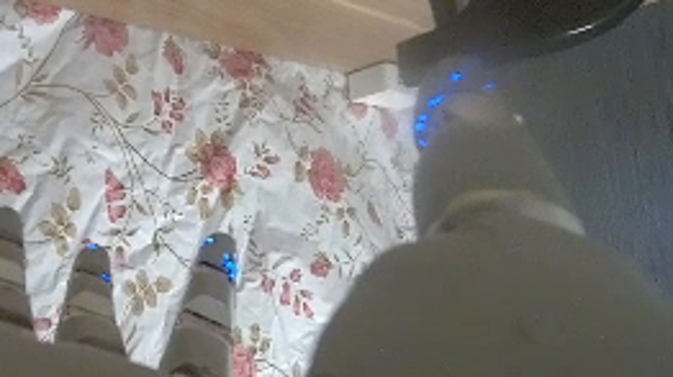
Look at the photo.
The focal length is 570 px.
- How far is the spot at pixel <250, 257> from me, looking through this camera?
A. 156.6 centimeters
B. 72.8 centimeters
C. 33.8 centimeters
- B
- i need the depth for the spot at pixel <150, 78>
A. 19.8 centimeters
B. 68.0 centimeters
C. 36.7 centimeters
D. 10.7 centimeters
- B
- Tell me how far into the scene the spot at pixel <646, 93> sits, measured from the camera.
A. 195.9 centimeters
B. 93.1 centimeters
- A
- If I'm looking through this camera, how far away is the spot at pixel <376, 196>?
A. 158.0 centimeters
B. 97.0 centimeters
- B
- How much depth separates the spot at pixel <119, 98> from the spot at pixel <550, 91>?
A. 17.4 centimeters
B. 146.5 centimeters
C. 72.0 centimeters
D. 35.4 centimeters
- B
